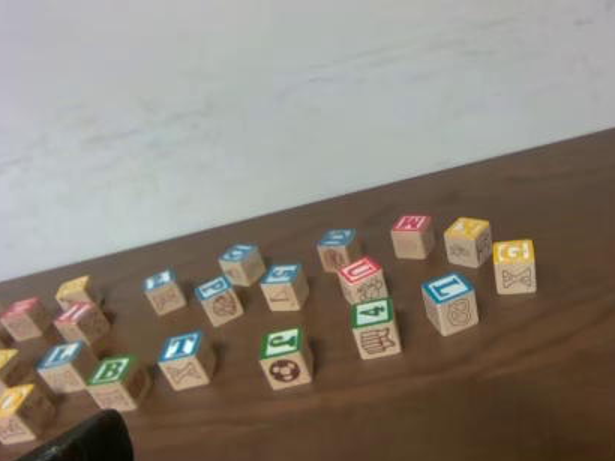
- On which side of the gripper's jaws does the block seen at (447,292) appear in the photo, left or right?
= right
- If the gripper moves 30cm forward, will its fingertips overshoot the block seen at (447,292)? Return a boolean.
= true
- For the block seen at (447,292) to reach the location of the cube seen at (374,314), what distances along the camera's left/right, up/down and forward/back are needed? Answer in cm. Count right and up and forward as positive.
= [-5.3, -1.6, -0.1]
